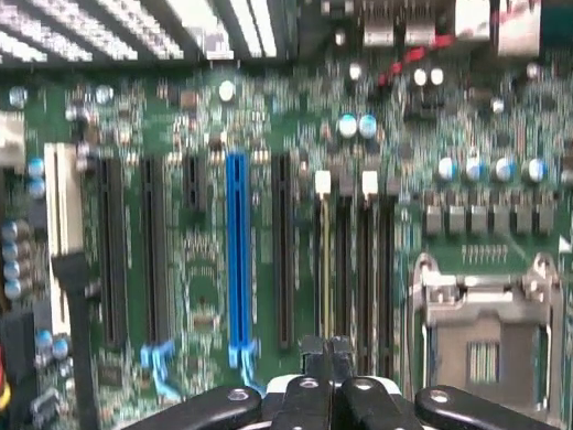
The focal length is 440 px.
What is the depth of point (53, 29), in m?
0.157
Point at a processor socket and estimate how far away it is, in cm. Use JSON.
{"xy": [490, 328], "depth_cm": 20.5}
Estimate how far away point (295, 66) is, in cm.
20.3
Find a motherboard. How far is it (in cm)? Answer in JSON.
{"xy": [250, 210], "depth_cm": 20.7}
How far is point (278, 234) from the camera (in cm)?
20.1
